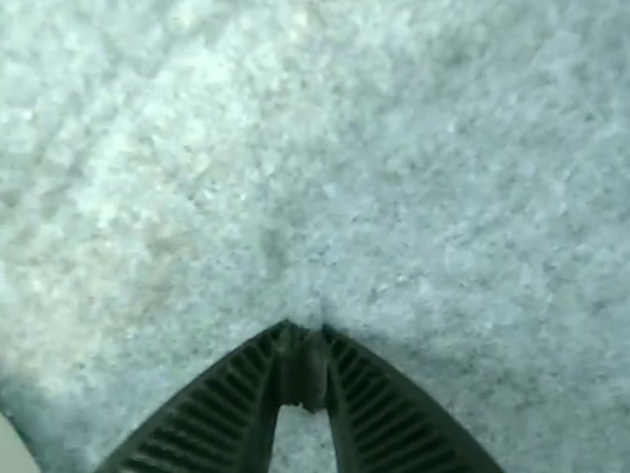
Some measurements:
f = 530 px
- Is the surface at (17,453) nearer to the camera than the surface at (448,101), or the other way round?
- the surface at (448,101)
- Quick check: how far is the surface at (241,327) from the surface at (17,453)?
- ~64 mm
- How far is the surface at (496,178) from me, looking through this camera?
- ~101 mm
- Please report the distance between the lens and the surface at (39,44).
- ~98 mm
